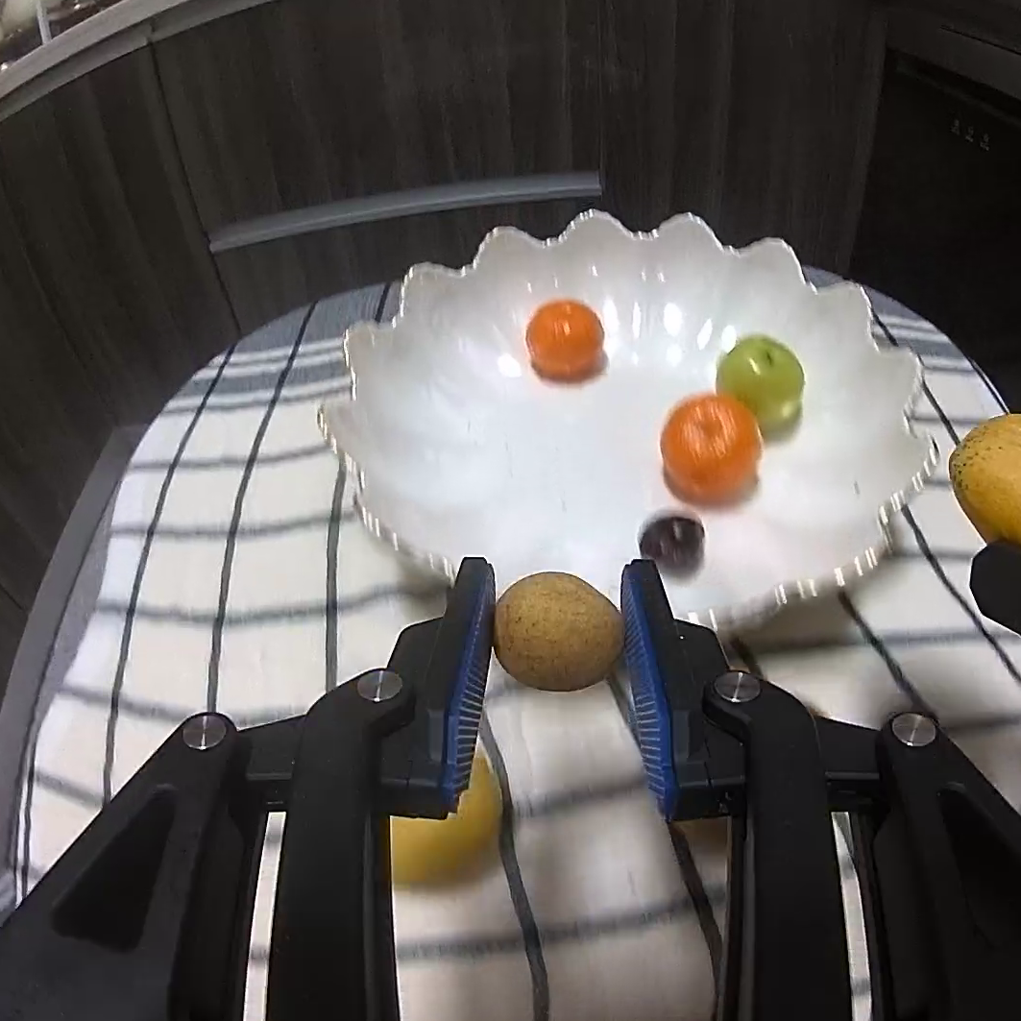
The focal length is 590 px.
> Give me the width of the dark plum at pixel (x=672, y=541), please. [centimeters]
2.8
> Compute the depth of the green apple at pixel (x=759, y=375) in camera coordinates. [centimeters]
28.6
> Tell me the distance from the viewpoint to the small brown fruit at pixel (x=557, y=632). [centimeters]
10.8
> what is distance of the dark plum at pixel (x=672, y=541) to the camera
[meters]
0.239
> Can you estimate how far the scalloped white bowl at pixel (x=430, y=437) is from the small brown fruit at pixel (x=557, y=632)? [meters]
0.212
